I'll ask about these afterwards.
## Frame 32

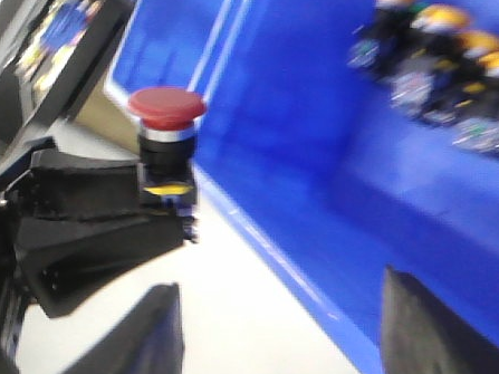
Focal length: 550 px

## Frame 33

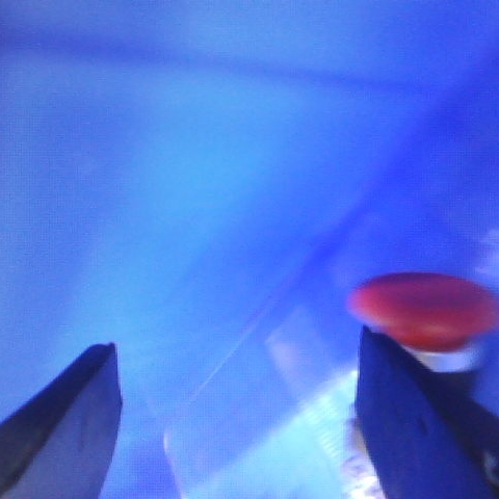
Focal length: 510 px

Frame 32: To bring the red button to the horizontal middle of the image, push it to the right.
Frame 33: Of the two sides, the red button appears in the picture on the right.
